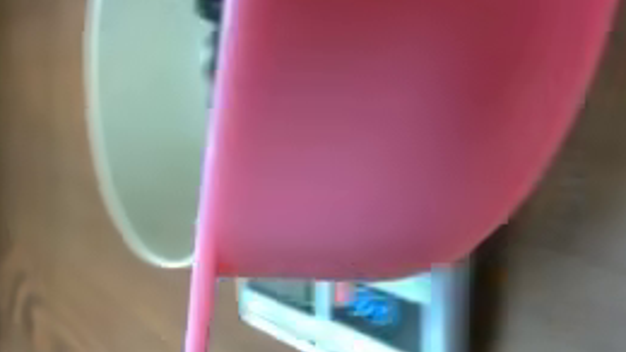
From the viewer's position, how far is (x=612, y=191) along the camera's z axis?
0.266 meters

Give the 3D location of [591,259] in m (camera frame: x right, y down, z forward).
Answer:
(0.090, 0.028, 0.272)

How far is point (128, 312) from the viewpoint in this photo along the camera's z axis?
60.6 centimetres

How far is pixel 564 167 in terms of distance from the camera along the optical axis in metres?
0.281

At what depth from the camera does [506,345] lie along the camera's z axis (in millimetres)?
299

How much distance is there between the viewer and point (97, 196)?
657 millimetres

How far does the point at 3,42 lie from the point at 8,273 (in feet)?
0.944

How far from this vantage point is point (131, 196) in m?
0.348

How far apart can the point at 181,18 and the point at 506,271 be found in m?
0.189

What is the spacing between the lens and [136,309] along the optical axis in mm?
591

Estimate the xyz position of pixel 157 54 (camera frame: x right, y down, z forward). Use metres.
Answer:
(-0.076, -0.059, 0.376)

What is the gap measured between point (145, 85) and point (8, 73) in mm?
603

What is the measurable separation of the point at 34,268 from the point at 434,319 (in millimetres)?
647

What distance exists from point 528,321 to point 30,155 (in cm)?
67.0

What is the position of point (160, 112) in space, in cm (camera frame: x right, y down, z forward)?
(-7.5, -3.1, 37.5)

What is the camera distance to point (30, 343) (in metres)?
0.863

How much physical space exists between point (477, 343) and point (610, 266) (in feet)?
0.215

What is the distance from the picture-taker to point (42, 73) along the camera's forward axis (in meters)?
0.785
